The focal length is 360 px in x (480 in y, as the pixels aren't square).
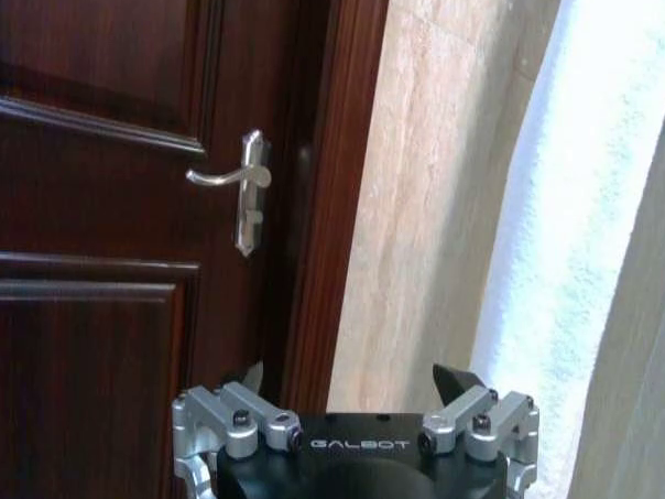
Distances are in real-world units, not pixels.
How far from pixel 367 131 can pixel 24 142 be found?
433 millimetres

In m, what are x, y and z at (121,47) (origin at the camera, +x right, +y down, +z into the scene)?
(-0.272, -0.195, 0.460)

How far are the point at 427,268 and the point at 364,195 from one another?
0.576ft

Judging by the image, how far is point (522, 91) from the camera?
675 millimetres

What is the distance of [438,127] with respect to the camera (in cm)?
59.6

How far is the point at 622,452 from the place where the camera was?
126.5 centimetres

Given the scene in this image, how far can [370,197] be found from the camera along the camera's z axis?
559mm

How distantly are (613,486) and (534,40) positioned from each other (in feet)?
4.214

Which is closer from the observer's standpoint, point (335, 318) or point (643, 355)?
point (335, 318)

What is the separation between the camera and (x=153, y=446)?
587mm

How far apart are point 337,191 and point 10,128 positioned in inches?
15.93

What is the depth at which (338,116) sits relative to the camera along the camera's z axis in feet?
1.628

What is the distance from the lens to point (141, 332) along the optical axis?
0.541m

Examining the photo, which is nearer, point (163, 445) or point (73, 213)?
point (73, 213)

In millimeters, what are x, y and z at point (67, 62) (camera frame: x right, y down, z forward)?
(-325, -173, 438)

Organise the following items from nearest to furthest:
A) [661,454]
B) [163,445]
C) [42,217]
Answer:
[42,217], [163,445], [661,454]

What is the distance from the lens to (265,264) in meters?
0.605

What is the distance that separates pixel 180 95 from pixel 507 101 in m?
0.561

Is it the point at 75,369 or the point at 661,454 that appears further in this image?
the point at 661,454

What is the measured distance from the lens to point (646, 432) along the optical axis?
1222mm

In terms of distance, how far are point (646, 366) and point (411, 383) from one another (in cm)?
108.5

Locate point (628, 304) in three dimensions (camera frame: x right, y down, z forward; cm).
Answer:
(88.7, 12.4, 106.7)

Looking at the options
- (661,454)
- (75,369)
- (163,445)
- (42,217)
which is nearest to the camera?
(42,217)
